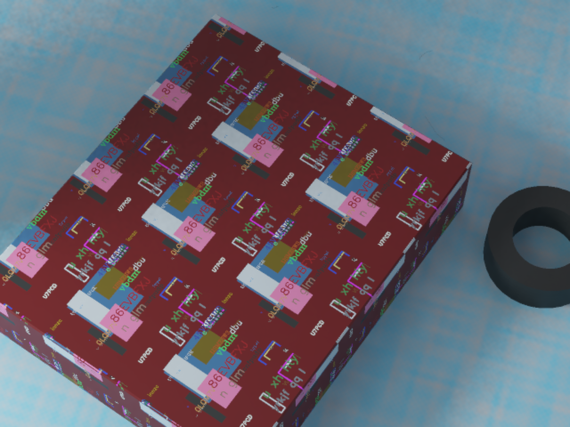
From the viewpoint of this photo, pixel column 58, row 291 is 642 mm away.
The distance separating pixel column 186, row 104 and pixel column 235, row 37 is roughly 44 mm.
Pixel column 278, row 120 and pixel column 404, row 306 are 104 mm apart.
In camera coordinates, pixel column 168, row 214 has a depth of 659 mm.
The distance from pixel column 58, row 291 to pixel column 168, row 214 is 60 mm.
